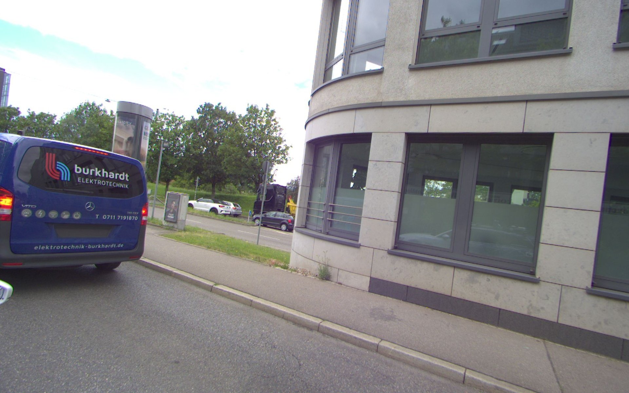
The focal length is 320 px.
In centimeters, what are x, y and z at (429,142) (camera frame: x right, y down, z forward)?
(195, -104, 555)

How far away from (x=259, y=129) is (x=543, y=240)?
105ft

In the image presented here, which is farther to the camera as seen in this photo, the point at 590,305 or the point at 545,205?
the point at 545,205

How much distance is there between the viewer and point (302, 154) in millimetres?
7876

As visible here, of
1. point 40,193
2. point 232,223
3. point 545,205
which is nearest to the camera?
point 40,193

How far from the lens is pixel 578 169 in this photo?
4.37 metres

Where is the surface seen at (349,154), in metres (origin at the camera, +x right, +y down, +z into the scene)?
(0.98, -1.46, 9.54)

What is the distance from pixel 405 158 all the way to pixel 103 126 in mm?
48302

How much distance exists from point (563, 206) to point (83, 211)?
637 cm

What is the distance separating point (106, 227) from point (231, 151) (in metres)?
28.7

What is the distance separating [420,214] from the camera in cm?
563

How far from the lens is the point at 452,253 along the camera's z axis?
17.3 feet

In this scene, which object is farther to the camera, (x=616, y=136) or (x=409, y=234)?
(x=409, y=234)

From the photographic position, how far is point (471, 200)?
205 inches

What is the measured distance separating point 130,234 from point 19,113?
66354 millimetres

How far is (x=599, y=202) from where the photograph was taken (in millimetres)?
4226

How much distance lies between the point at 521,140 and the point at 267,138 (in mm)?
30771

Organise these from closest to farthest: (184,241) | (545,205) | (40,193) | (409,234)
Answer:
(40,193) → (545,205) → (409,234) → (184,241)

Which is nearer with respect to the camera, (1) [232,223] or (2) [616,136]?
(2) [616,136]

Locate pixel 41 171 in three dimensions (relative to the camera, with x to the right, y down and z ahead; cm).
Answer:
(-322, -38, 379)

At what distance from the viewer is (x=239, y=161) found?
116ft

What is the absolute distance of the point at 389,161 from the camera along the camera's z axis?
5.69m

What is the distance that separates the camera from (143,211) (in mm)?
4864
